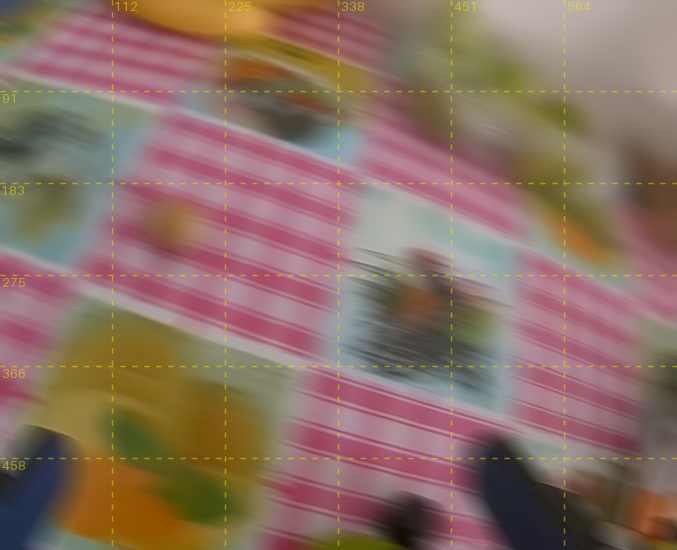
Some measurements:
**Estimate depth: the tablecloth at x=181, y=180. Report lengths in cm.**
25.2 centimeters

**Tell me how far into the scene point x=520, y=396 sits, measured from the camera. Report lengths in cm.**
26.2 centimeters

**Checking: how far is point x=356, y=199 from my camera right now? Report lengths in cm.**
28.5 centimeters

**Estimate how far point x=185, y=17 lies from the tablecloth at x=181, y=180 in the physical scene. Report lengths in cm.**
14.5 centimeters

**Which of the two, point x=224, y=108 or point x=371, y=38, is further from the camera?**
Point x=371, y=38

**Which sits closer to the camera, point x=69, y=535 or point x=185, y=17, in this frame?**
Point x=69, y=535

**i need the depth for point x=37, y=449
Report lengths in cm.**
8.1 centimeters

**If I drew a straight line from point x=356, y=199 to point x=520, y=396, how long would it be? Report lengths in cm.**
15.2 centimeters

